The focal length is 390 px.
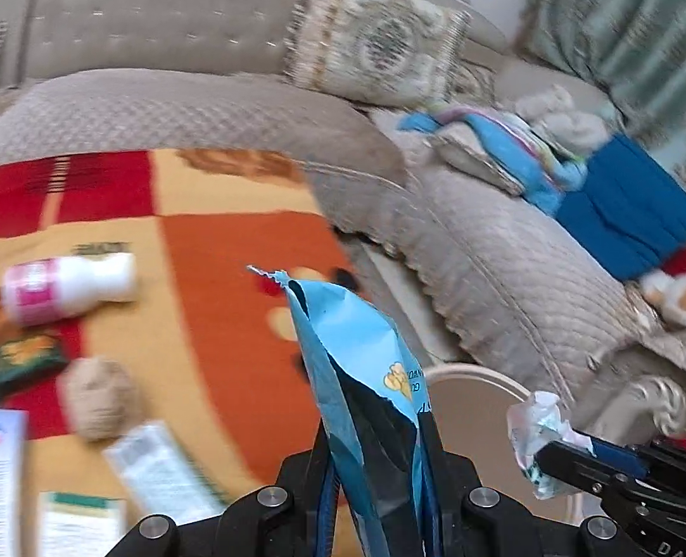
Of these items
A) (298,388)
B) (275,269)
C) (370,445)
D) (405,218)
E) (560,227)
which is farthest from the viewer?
(405,218)

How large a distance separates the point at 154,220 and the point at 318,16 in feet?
3.96

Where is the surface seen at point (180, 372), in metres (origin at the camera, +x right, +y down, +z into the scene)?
(-0.118, 0.064, 0.259)

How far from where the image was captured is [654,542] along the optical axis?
0.08 metres

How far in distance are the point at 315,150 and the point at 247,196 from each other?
67.7 centimetres

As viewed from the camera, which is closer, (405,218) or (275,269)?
(275,269)

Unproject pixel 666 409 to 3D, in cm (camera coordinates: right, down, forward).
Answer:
(57.2, 21.2, 48.5)

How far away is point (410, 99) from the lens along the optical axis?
145.4cm

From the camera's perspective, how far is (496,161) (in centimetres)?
100.8

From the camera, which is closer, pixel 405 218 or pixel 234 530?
pixel 234 530

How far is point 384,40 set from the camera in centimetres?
128.8

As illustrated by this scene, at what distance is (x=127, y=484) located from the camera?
14.9cm

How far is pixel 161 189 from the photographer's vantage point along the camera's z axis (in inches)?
16.75

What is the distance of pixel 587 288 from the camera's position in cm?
75.8

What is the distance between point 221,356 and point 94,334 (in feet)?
0.35

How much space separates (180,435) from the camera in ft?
0.73

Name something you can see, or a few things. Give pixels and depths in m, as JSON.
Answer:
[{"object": "brown crumpled ball", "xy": [103, 398], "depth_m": 0.189}, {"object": "blue snack bag", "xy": [374, 424], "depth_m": 0.091}, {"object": "beige sofa", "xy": [508, 247], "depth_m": 0.880}]

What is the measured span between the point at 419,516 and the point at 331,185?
112.6 cm
